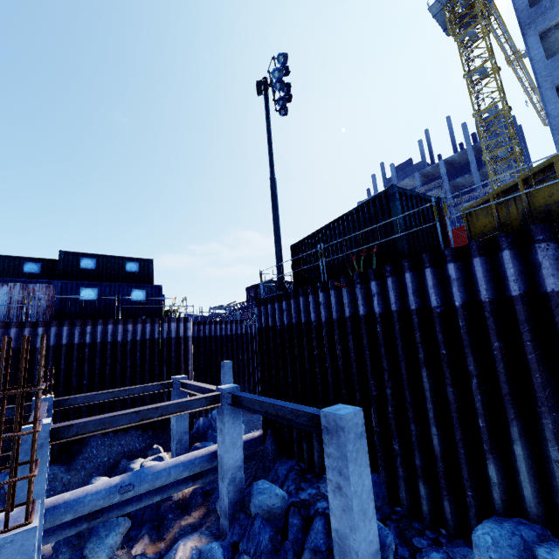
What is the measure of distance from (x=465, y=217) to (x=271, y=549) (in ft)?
34.6

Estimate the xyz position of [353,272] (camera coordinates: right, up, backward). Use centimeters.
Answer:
(261, 26, -989)

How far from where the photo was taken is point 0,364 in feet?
9.02

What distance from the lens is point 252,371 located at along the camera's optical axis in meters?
25.3

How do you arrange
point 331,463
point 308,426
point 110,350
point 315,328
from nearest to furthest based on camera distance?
point 331,463 → point 308,426 → point 315,328 → point 110,350

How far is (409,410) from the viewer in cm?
675

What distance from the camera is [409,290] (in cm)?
692

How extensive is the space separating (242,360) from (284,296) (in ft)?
52.3

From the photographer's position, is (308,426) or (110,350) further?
(110,350)

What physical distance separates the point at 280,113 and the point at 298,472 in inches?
652

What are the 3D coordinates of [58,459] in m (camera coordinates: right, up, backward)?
(-10.64, -8.70, -13.48)

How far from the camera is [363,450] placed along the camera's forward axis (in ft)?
17.9

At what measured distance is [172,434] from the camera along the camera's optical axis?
12.8 m

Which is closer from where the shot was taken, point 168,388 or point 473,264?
point 473,264

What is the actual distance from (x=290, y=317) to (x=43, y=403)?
932 centimetres

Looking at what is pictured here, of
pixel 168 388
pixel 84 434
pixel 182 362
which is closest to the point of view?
pixel 84 434

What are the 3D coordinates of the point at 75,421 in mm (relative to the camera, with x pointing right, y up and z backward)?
(-5108, -3555, -7000)

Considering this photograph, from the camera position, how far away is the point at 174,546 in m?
8.27

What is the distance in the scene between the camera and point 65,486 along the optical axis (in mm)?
11836

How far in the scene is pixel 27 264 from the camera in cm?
1991

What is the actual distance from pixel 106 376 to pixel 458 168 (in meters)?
55.5

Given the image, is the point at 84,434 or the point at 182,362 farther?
the point at 182,362

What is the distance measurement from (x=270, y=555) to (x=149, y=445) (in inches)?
435
